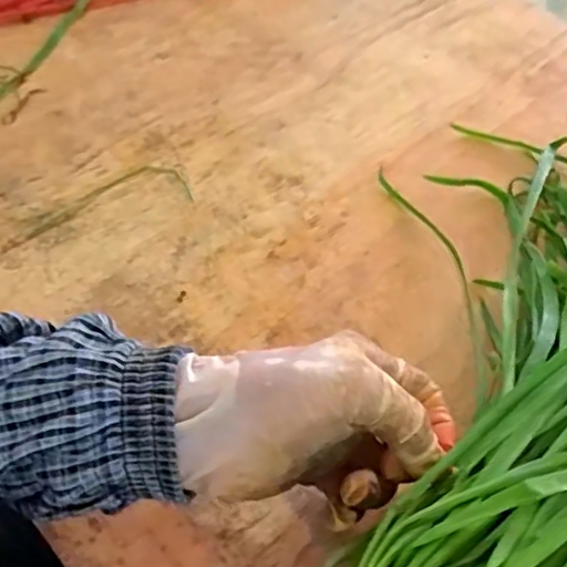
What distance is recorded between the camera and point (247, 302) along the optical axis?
1.357 ft

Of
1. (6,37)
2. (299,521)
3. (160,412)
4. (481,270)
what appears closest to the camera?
(160,412)

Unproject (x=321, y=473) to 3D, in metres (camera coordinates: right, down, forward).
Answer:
(0.017, 0.083, 0.291)

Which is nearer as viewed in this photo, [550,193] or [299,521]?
[299,521]

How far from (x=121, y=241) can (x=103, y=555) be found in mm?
200

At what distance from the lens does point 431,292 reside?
424 mm

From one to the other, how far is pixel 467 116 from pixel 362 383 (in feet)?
1.145

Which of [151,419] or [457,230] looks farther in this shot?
[457,230]

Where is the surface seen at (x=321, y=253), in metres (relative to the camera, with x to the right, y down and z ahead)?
(0.025, -0.019, 0.442)

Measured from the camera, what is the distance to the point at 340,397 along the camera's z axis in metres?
0.243

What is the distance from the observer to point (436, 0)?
0.644m

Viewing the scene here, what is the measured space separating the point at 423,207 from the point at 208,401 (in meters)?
0.274

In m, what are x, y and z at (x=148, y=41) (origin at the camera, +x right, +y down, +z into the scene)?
(-0.110, -0.198, 0.572)

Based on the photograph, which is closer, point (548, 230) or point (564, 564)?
point (564, 564)

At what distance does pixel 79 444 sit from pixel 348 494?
0.342ft

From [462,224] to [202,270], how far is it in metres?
0.177

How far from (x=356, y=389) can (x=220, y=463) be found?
0.190ft

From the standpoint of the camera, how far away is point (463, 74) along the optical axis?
1.858 feet

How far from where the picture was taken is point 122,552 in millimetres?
319

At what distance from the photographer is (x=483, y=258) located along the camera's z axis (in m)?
0.435

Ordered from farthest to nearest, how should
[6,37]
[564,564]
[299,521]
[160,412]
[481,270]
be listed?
[6,37], [481,270], [299,521], [160,412], [564,564]

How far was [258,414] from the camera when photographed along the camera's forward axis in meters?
0.241

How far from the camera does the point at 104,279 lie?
1.389ft
